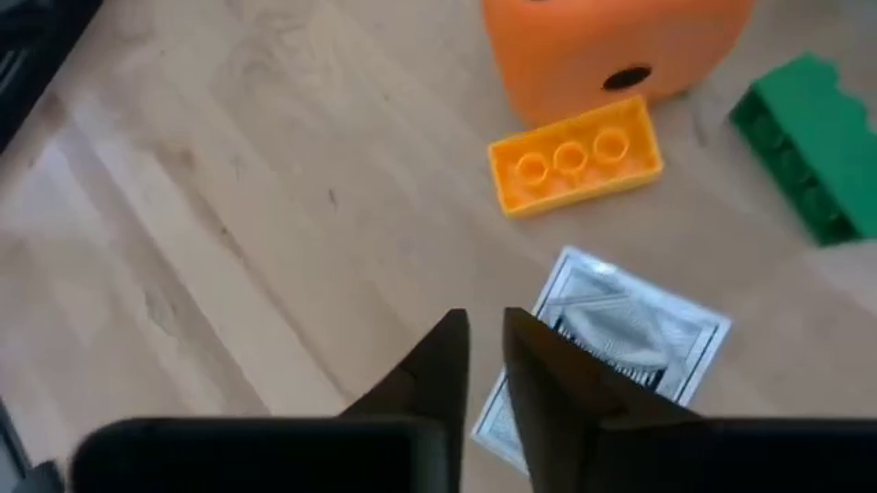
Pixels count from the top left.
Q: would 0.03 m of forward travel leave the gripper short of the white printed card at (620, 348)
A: Yes.
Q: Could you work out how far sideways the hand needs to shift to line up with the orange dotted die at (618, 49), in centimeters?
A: Right by 4.5 cm.
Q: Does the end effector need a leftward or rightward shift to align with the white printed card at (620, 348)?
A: Right.
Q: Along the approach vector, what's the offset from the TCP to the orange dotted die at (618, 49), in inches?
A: Approximately 2.2 in.
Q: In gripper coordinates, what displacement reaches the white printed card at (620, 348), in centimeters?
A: Right by 5.8 cm, down by 4.0 cm, forward by 4.9 cm.
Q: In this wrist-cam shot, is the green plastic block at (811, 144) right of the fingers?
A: Yes.
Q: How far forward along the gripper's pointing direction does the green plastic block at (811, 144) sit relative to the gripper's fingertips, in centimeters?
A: Approximately 5.3 cm.
